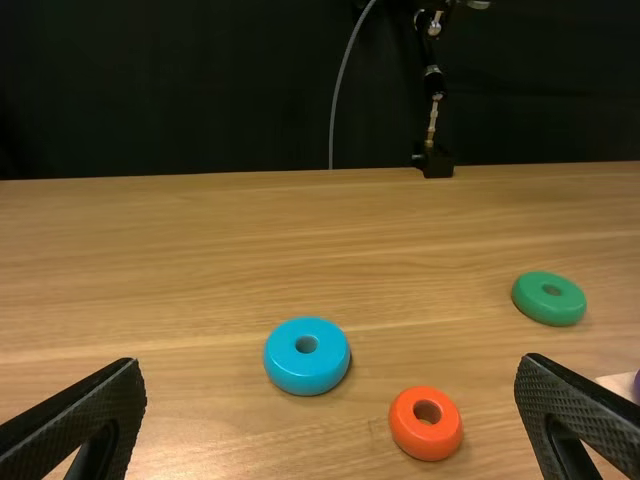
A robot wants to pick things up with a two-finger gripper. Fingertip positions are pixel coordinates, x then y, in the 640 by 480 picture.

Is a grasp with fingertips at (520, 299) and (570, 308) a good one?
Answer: No

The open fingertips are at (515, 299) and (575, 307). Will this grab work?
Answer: No

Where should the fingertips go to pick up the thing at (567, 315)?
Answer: [[500, 286], [596, 323]]

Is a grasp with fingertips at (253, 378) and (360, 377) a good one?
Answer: Yes

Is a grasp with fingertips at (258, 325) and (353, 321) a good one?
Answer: No

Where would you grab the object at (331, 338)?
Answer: [[250, 361], [363, 361]]

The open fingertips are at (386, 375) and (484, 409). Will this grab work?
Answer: No

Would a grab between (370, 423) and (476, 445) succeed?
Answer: Yes

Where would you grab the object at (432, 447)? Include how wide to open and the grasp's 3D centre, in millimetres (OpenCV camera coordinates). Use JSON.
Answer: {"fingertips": [[371, 411], [478, 454]], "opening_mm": 65, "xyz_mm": [60, 118, 236]}

